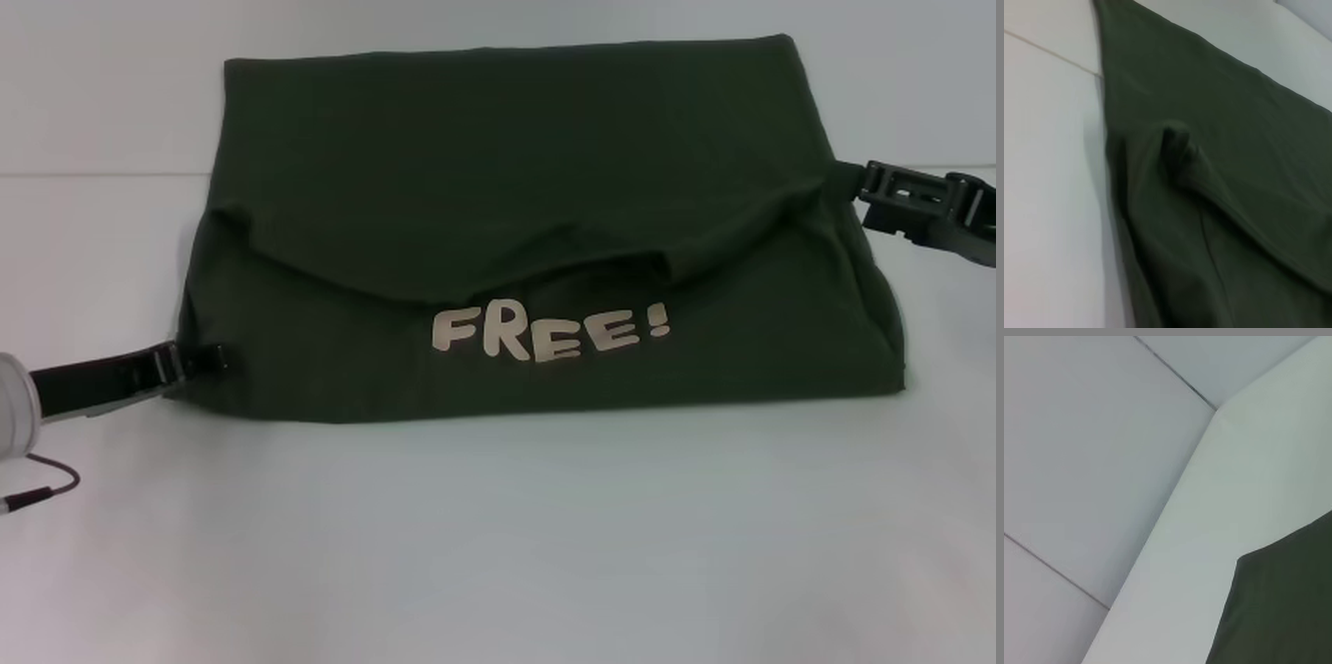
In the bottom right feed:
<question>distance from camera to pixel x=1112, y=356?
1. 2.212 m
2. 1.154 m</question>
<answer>2</answer>
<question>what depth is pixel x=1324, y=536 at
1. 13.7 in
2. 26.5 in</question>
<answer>2</answer>
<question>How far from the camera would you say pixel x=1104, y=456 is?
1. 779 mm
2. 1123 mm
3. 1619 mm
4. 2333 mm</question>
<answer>2</answer>
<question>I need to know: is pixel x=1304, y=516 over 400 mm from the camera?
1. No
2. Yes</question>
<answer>2</answer>
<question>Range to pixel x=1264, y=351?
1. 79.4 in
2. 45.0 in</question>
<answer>2</answer>
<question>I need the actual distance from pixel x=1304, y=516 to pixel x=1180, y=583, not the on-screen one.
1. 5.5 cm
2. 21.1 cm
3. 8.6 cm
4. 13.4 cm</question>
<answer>2</answer>
